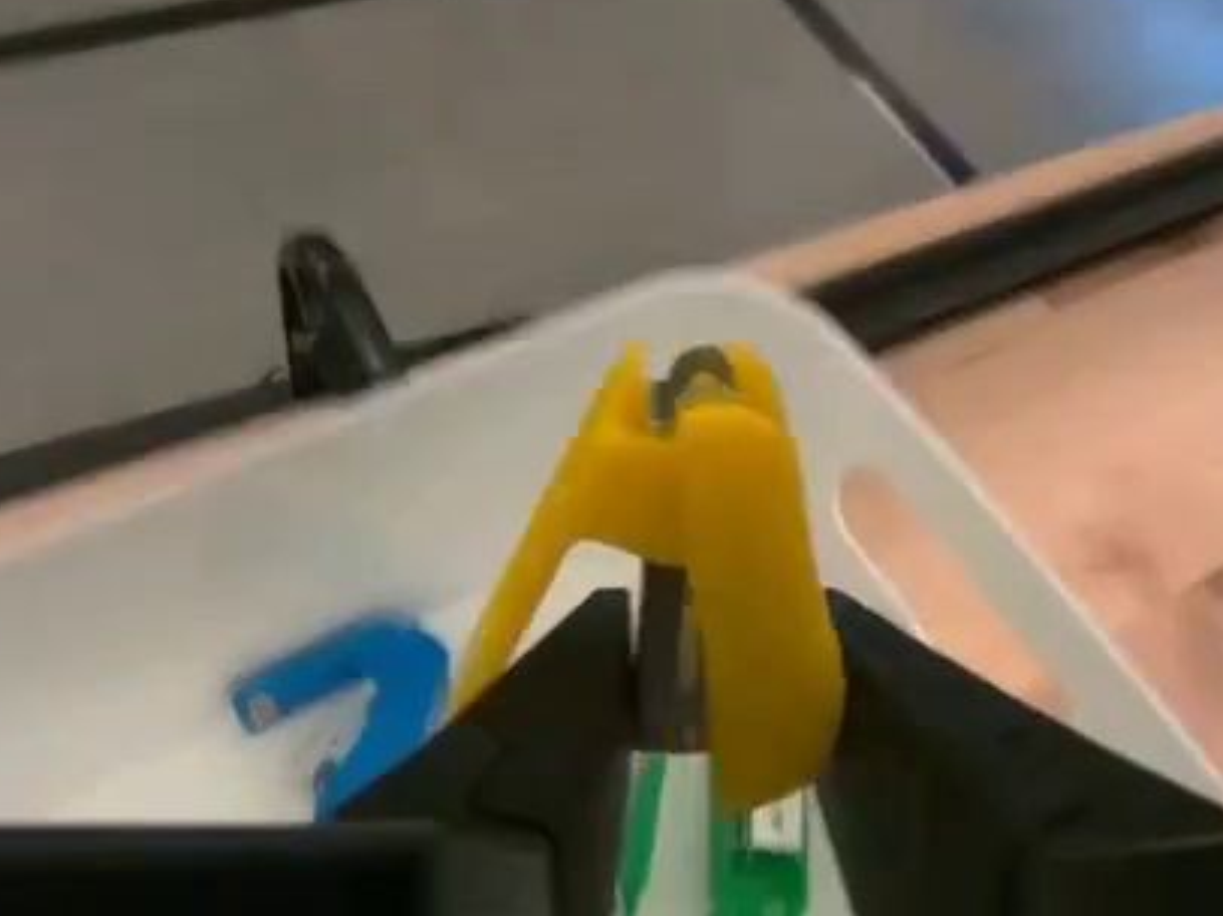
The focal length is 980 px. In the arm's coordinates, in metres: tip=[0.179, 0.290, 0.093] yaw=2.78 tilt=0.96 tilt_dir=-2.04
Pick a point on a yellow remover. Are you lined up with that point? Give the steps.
Yellow remover: at (682, 586)
Where the gripper would land if lowered vertically: (723, 628)
Offset right in the picture: about -0.009 m
Offset up in the picture: about -0.007 m, after correcting for the viewing angle (in raw pixels, the point is above the landing spot)
Picture right, in the arm's axes = (cos(yaw), sin(yaw)) = (cos(2.78), sin(2.78)) = (-0.935, 0.354)
Picture up, in the arm's axes = (-sin(yaw), cos(yaw)) = (-0.354, -0.935)
Move = offset right * picture right + offset up * picture up = -0.009 * (-0.935, 0.354) + (-0.007) * (-0.354, -0.935) = (0.011, 0.003) m
Target = tip + move = (0.179, 0.290) + (0.011, 0.003) = (0.190, 0.293) m
Length of the move = sqrt(0.011^2 + 0.003^2) = 0.011 m
Lined up (within 0.02 m)? 0.011 < 0.02, so yes
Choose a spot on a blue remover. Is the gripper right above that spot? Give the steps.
Blue remover: at (381, 673)
Where the gripper would land if lowered vertically: (723, 628)
Offset right in the picture: about -0.048 m
Offset up in the picture: about 0.027 m, after correcting for the viewing angle (in raw pixels, the point is below the landing spot)
Picture right, in the arm's axes = (cos(yaw), sin(yaw)) = (cos(2.78), sin(2.78)) = (-0.935, 0.354)
Picture up, in the arm's axes = (-sin(yaw), cos(yaw)) = (-0.354, -0.935)
Move = offset right * picture right + offset up * picture up = -0.048 * (-0.935, 0.354) + 0.027 * (-0.354, -0.935) = (0.035, -0.042) m
Target = tip + move = (0.179, 0.290) + (0.035, -0.042) = (0.214, 0.248) m
Length of the move = sqrt(0.035^2 + (-0.042)^2) = 0.055 m
Lined up (within 0.02 m)? 0.055 >= 0.02, so no
